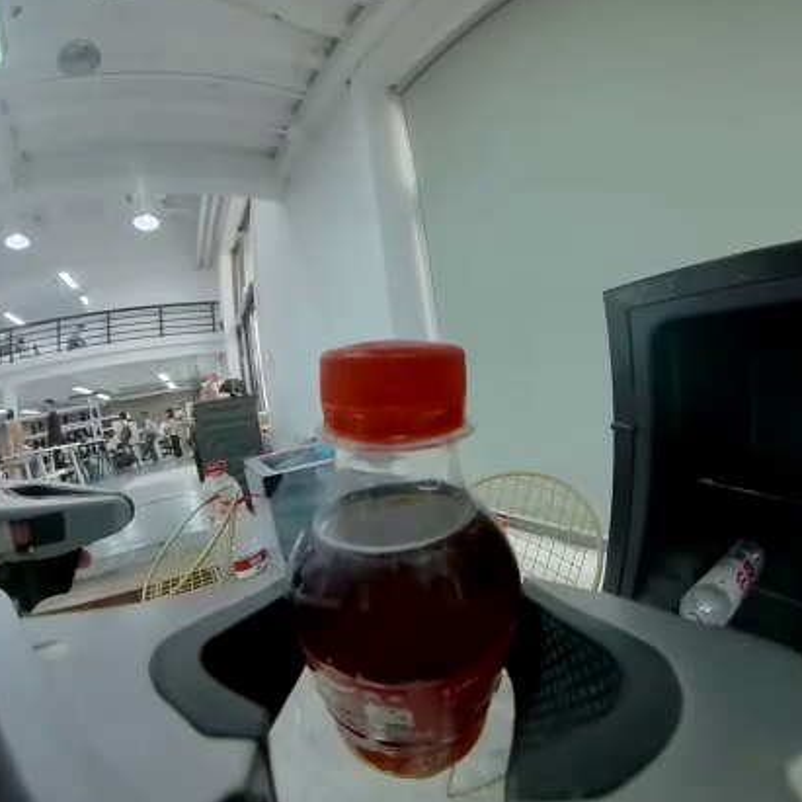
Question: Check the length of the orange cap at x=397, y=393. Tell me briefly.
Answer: Estimated 1.5 inches.

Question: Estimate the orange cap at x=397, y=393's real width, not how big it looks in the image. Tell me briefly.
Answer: It measures about 1.0 inches.

